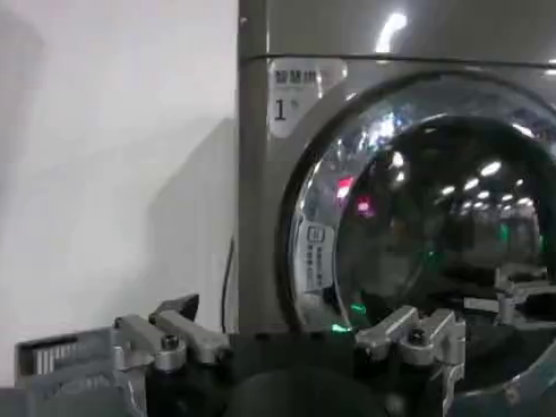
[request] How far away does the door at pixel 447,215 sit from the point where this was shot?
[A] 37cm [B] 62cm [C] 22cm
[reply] B
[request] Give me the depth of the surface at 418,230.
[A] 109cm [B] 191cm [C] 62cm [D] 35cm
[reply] C
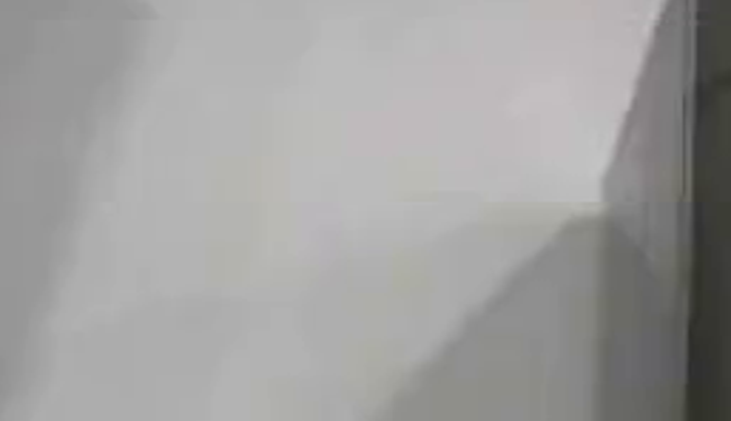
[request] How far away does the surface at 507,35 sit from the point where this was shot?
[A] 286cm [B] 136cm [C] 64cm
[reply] B
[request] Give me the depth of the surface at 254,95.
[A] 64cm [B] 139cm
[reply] B
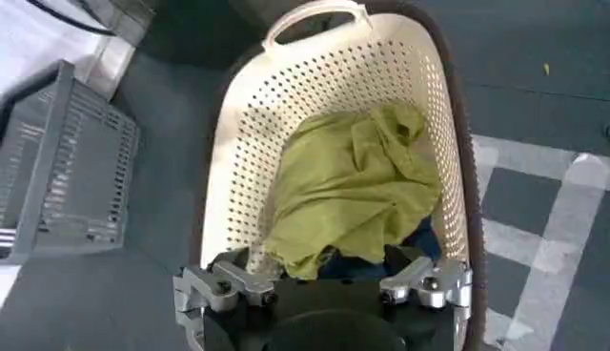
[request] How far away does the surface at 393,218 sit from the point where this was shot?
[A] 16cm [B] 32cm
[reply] B
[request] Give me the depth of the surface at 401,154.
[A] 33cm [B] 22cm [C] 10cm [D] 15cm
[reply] A
